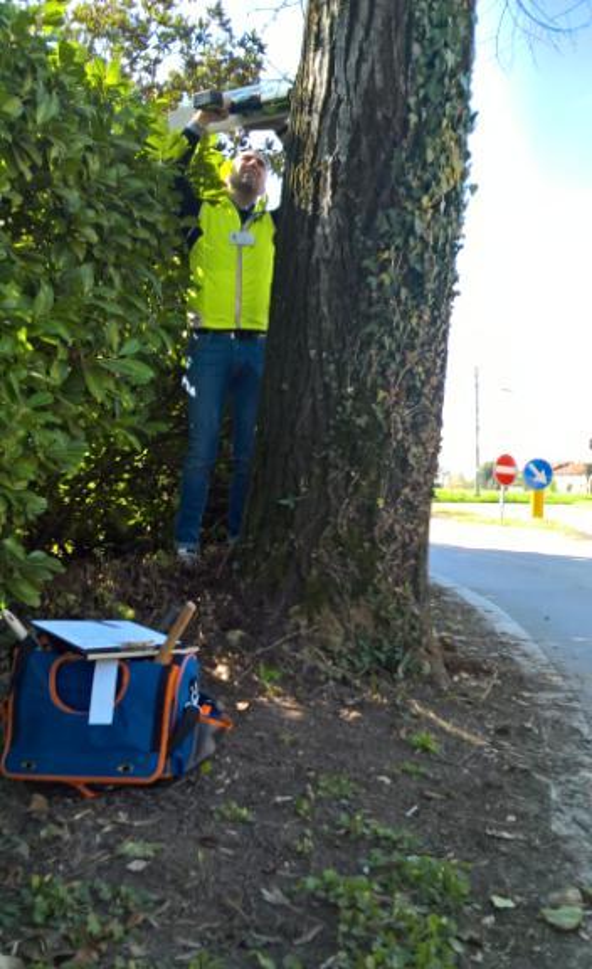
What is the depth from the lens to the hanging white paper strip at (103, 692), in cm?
304.9
